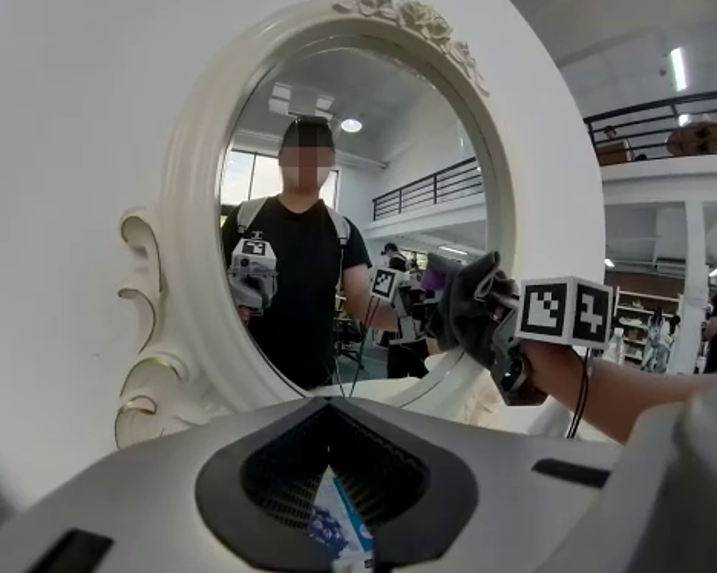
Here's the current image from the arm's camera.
depth of pixel column 183, row 126

approximately 0.145 meters

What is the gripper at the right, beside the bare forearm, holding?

The gripper is holding a crumpled dark grey cloth.

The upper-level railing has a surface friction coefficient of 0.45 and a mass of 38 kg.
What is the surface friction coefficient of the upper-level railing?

0.45

Determine whether the cloth at column 466, row 302 or pixel column 206, row 334 is closer to the camera.

pixel column 206, row 334

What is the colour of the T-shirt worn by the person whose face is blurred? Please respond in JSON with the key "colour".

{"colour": "black"}

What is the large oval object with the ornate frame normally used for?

Viewing one's reflection

